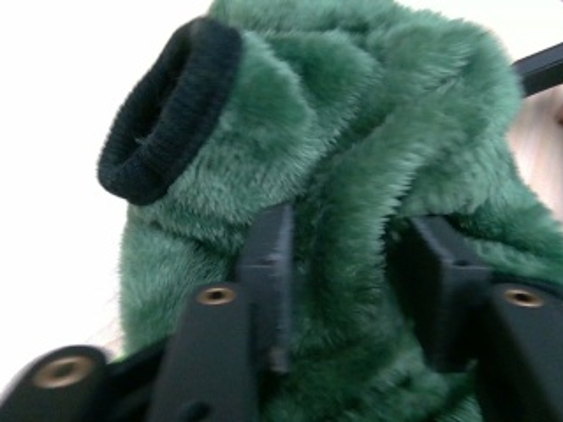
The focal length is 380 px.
the dark knitted cuff seen at (173, 108) tip-to-tip length: 2 in
range to the dark knitted cuff seen at (173, 108): 4 in
